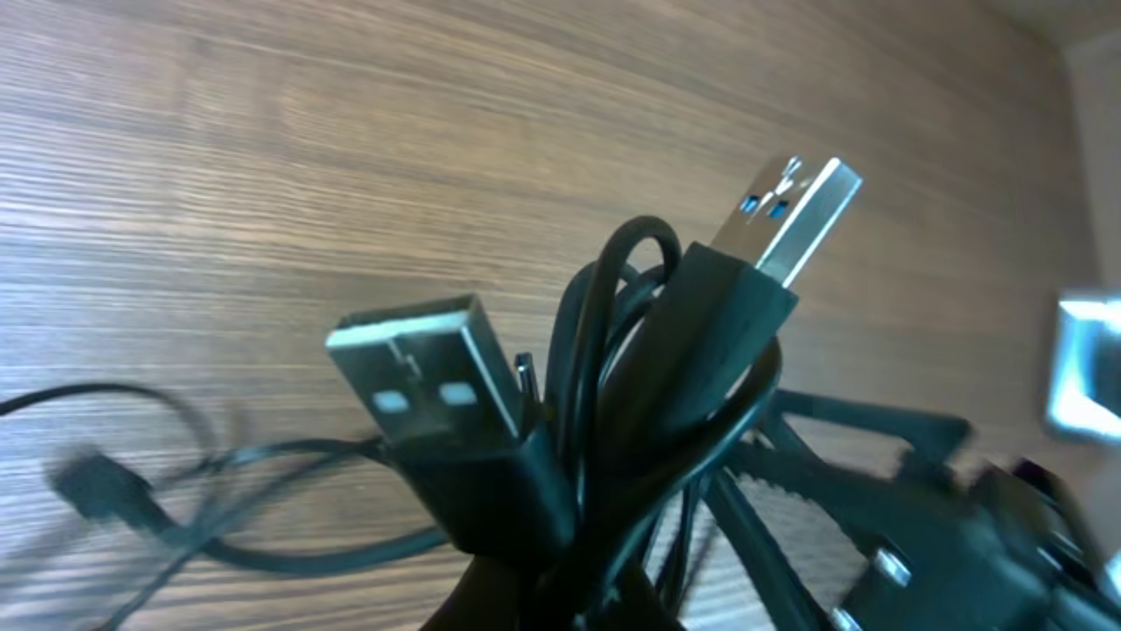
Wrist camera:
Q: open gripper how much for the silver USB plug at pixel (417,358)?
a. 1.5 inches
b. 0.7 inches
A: b
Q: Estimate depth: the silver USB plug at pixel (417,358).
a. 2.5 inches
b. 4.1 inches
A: a
